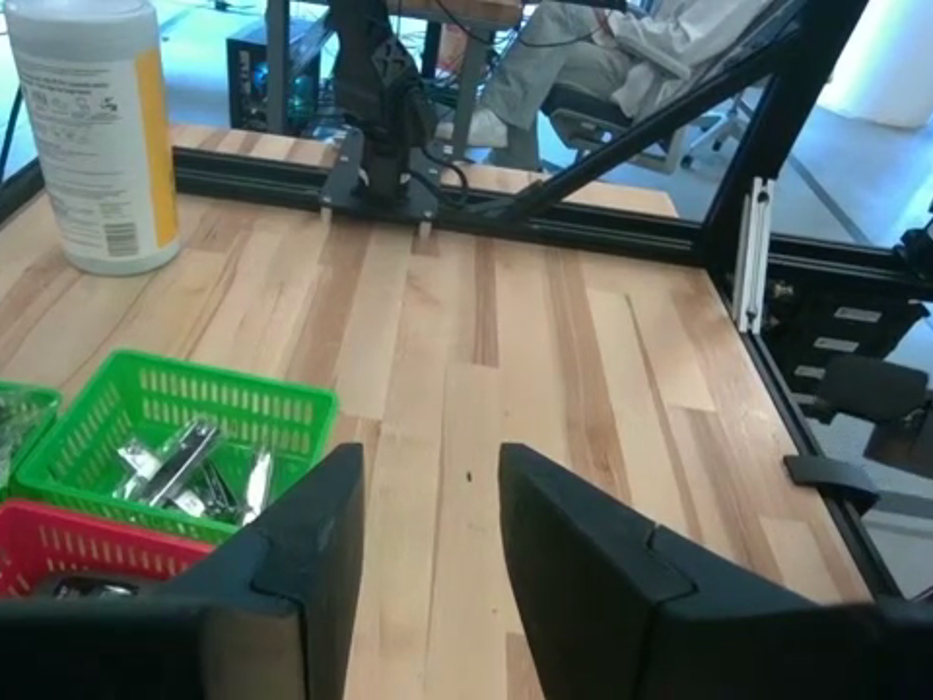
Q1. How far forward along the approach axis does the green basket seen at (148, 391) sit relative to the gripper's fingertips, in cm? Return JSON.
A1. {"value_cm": 28.8}

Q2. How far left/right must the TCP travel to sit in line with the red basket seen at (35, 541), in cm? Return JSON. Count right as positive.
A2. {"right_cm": -19.1}

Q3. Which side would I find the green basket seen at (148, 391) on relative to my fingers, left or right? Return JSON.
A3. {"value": "left"}

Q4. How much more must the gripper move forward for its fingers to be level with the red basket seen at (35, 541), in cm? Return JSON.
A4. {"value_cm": 17.4}

